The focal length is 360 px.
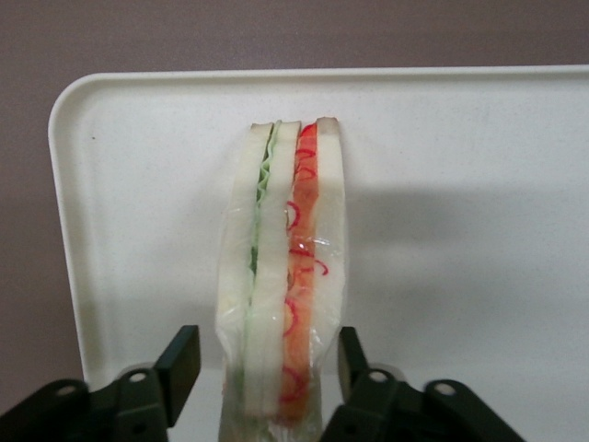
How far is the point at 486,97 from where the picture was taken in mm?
186

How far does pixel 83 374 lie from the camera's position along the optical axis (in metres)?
0.23

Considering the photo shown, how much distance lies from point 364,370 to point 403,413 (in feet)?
0.06

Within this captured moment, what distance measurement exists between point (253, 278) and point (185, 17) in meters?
0.15

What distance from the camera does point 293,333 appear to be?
12.4cm

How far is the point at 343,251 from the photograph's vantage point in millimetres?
140

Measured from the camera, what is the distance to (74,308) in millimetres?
211

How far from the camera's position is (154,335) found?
22.4 centimetres

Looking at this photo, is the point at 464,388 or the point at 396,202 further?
the point at 396,202

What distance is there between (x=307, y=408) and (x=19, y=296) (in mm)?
209

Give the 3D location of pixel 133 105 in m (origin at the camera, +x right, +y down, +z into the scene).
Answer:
(-0.090, -0.066, 0.196)

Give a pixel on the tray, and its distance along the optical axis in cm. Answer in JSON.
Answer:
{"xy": [460, 184], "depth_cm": 19.6}

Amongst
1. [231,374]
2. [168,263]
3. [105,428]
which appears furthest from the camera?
[168,263]

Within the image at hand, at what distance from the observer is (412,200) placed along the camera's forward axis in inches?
7.82

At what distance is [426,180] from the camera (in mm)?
196

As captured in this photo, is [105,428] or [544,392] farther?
[544,392]

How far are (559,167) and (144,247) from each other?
0.24 metres

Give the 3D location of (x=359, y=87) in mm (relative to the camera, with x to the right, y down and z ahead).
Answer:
(33, -73, 188)
